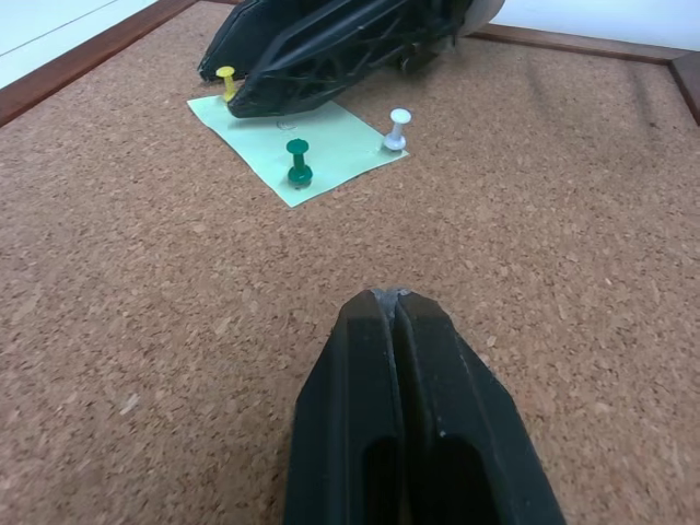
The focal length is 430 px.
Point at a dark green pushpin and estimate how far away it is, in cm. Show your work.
Location: (300, 174)
Edge pixels: (298, 139), (300, 187)
Apparent span = √((300 − 298)² + (187 − 139)²) = 48 px
True span ≈ 1.5 cm
Distance from the camera = focal length × true span ÷ apparent span = 430 × 1.5 ÷ 48 = 13.4 cm
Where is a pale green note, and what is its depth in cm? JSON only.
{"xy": [346, 148], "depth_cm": 15.4}
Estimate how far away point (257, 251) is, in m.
0.120
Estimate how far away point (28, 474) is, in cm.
8.1
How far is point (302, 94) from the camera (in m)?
0.158
